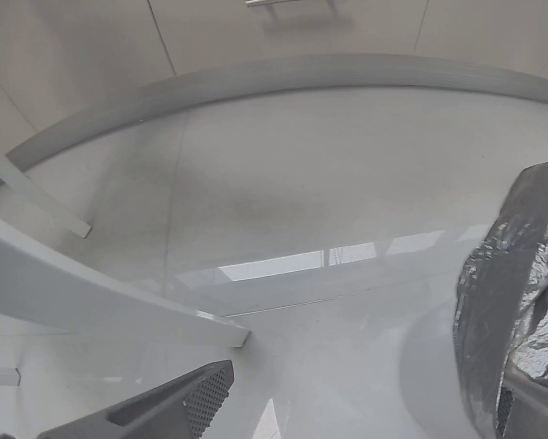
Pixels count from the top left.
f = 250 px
what is distance between pixel (129, 320) and pixel (240, 374)
Measure in cm.

21.9 centimeters

what depth is pixel (240, 374) at
Measure in cm.

29.2 centimeters

How far from the camera would you say pixel (288, 357) is (cm)?

29.1 centimeters

How far away from the viewer does pixel (129, 320) sit (cm)?

12.9 centimeters

Need depth of pixel (208, 51) from the camera. Measure in cm.

41.0 centimeters

Depth to pixel (219, 115), please. Measure in cm.

54.0 centimeters

I want to know how far pixel (129, 101) is from the camera. Measure in cm.

53.3 centimeters

